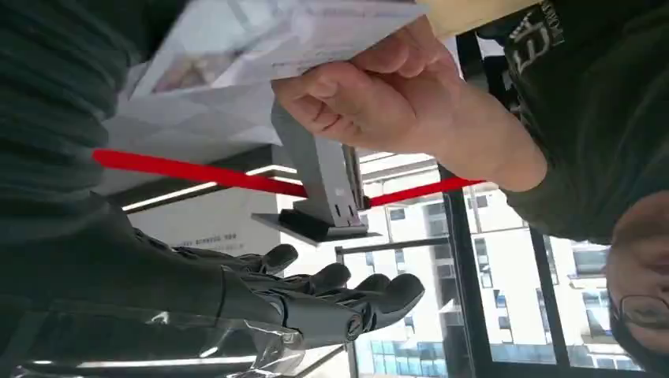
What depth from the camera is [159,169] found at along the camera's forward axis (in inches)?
31.61

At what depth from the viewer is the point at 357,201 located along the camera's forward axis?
149.7 cm

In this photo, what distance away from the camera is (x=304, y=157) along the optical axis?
4.021 ft

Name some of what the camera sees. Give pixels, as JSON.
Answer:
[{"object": "card", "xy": [275, 35]}]

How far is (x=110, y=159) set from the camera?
71.2 centimetres

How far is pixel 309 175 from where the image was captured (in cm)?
121.3

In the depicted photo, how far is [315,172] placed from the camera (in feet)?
3.94

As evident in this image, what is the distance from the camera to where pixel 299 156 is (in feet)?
4.06
